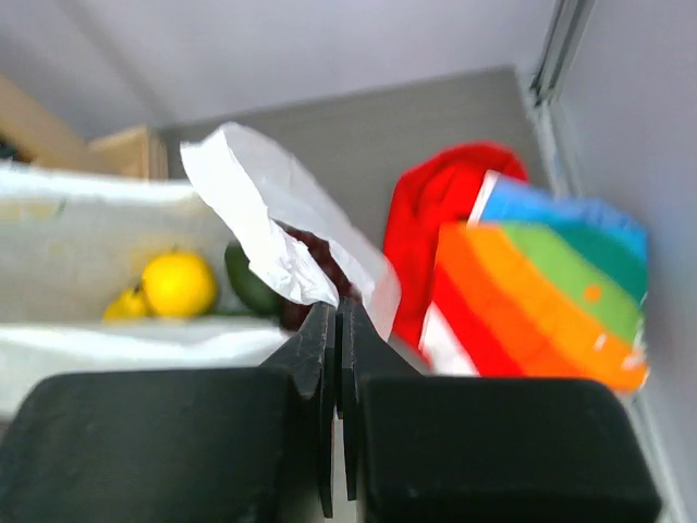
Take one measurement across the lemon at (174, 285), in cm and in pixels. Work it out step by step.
True span ≈ 6.9 cm
Edges: (146, 295), (213, 273)
Span in pixels = √((213 - 146)² + (295 - 273)²) = 71 px
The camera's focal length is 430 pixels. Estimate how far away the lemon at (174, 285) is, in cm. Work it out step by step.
Depth = focal length · true span / span in pixels = 430 · 6.9 / 71 = 41.8 cm
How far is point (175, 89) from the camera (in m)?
0.572
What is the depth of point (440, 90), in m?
0.573
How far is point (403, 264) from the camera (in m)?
0.466
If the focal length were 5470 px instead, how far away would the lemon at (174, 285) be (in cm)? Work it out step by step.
Depth = focal length · true span / span in pixels = 5470 · 6.9 / 71 = 531.6 cm
